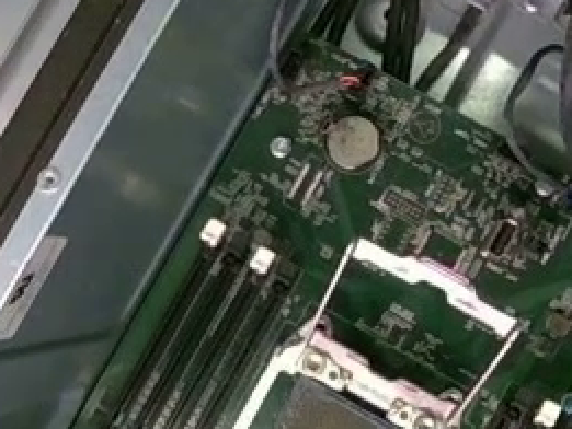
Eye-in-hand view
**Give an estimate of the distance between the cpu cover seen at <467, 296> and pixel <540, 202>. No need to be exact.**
4 cm

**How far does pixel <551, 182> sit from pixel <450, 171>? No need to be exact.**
4 cm

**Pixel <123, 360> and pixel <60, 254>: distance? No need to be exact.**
11 cm

